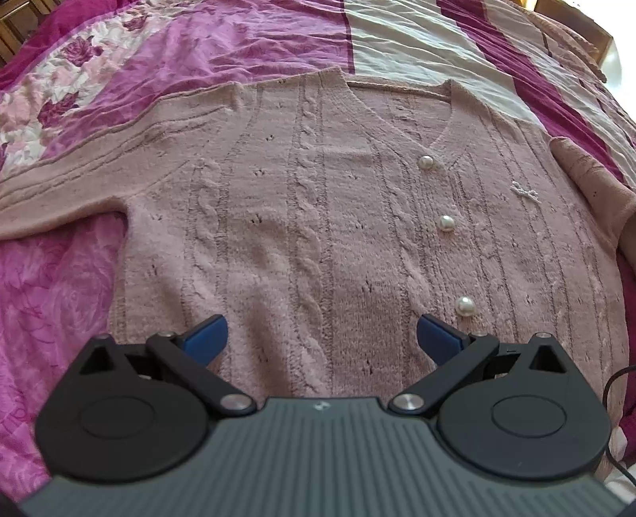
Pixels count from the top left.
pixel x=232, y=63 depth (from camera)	353 millimeters
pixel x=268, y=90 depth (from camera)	301 millimeters
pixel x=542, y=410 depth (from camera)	45 millimeters
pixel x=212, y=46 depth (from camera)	364 millimeters
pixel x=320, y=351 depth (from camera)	157 millimeters
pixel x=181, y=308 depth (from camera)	159 millimeters
